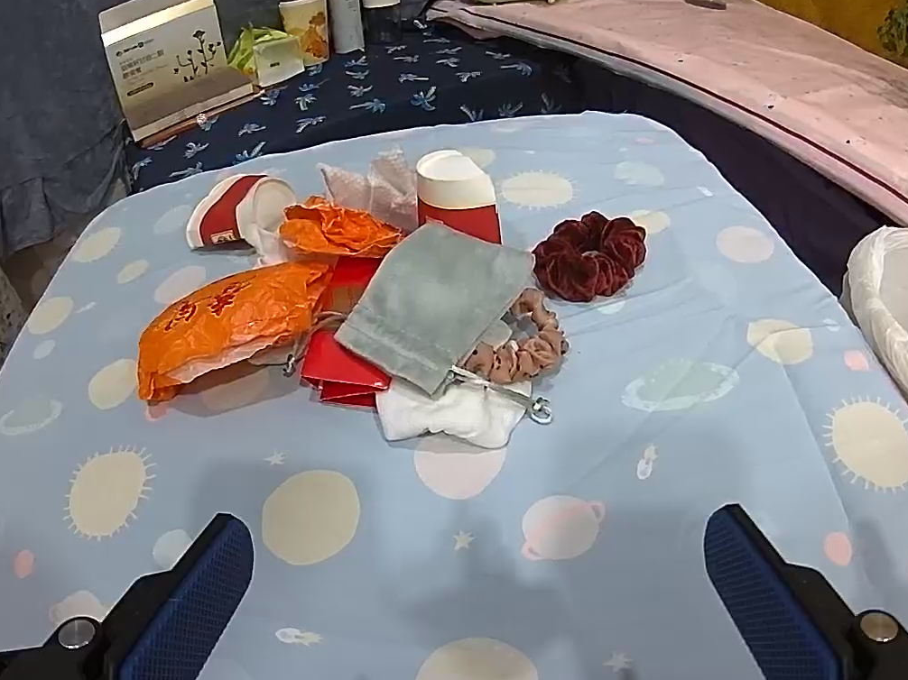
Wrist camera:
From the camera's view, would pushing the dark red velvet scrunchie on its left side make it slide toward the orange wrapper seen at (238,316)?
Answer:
No.
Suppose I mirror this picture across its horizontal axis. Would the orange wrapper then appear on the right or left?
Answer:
Left.
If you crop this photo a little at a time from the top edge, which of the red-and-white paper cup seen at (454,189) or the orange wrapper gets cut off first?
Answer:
The red-and-white paper cup.
